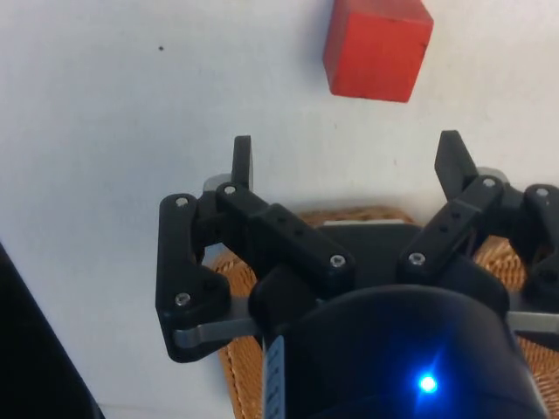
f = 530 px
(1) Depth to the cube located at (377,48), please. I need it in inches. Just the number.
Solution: 11.5
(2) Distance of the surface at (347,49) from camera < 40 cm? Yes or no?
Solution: yes
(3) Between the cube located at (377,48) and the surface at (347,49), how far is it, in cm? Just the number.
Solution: 1.7
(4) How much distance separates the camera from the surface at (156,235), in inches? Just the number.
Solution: 17.6
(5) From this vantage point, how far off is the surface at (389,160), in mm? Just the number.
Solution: 406
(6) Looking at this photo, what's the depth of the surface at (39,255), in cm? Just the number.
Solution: 45.9
